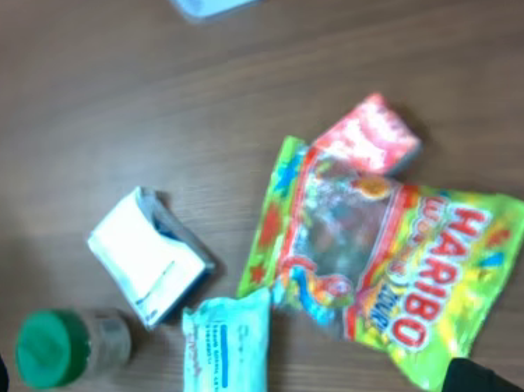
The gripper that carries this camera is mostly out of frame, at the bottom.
* **jaw tip to the green-lidded jar near (74, 343) distance:** 31 cm
